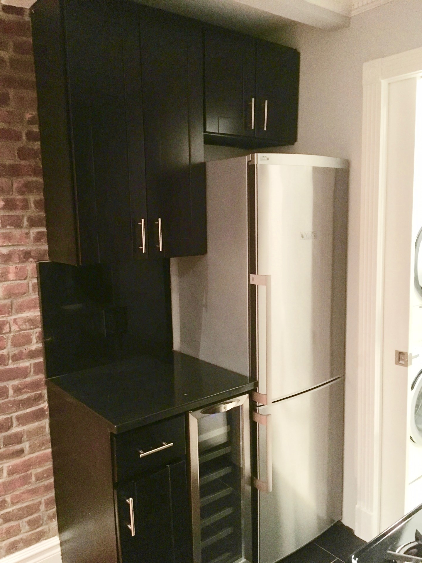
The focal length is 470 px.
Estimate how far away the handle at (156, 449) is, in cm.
167.7
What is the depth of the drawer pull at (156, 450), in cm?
167.7
